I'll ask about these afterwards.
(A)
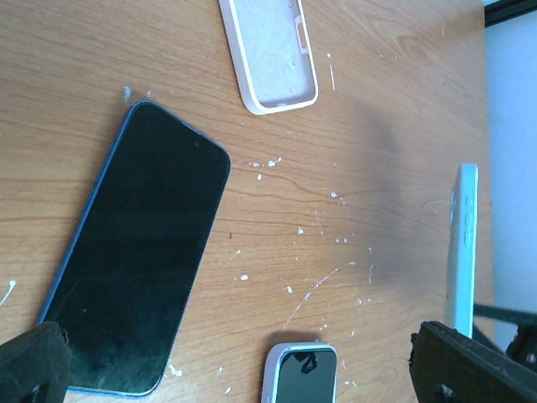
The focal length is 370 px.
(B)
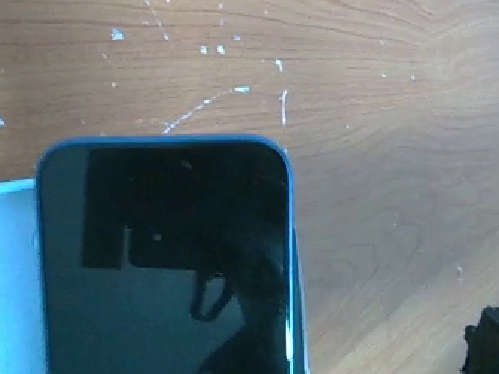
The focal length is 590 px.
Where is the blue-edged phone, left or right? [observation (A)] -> Right.
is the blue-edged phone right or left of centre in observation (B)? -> Left.
